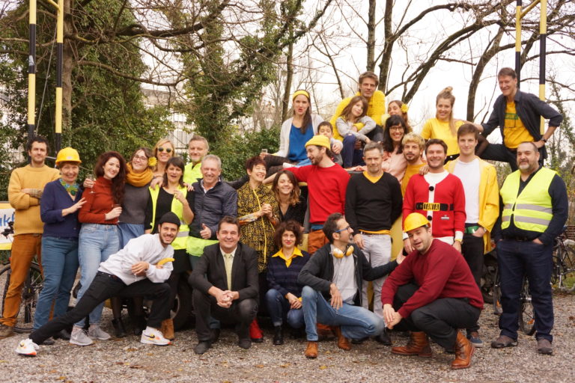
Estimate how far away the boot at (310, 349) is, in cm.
622.0
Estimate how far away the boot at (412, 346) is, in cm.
628.0
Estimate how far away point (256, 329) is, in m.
6.695
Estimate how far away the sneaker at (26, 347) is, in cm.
620.0
